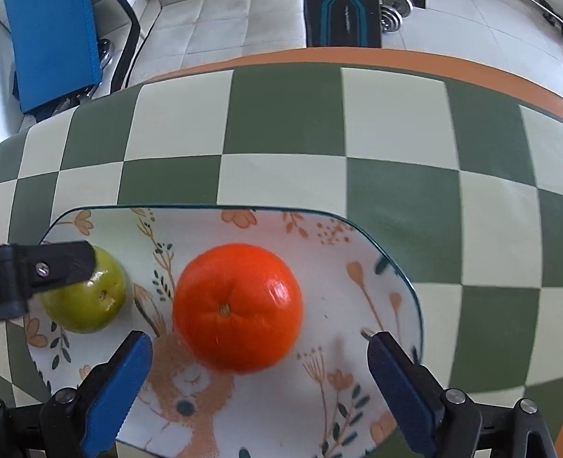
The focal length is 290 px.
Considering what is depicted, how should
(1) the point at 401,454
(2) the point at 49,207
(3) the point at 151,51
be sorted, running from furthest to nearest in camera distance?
(3) the point at 151,51 > (2) the point at 49,207 > (1) the point at 401,454

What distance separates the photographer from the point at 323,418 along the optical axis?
0.146 metres

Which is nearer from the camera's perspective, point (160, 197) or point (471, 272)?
point (471, 272)

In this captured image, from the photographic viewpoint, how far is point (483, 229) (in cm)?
16.3

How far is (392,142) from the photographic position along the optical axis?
17.8cm

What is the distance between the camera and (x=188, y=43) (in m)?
0.577

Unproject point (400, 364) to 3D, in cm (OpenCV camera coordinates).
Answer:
(4.2, 4.5, 8.6)

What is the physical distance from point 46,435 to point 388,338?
0.119m

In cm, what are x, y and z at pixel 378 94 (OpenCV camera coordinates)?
(7.0, -9.6, 18.4)

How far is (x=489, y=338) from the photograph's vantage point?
15.2cm

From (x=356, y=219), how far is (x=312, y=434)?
133 millimetres

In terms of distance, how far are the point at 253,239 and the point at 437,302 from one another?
0.119 m

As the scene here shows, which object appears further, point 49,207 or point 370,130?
point 49,207

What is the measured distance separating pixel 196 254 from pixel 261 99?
0.378ft

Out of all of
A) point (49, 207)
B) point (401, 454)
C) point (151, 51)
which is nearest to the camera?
point (401, 454)

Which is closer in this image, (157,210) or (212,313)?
(212,313)

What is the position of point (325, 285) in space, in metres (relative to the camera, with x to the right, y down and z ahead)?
(0.024, 0.031, 0.159)

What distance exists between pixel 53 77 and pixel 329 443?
91.4cm

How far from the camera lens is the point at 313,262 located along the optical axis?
15.8 cm

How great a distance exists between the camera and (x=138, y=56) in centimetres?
58.7

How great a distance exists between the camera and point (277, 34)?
1.799ft

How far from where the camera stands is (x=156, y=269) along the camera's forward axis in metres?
0.172

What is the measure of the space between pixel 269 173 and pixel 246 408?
147 mm
